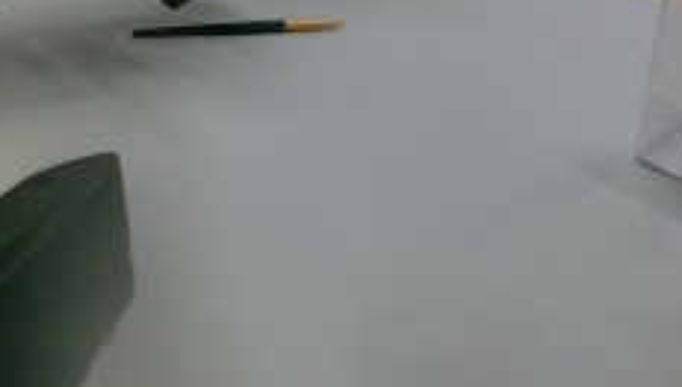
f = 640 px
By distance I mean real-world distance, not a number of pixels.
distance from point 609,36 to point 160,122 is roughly 0.28 meters
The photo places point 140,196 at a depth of 0.31 meters.
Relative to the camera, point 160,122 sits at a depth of 0.36 meters.
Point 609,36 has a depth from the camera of 0.39 meters.
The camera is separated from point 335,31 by 0.43 meters.
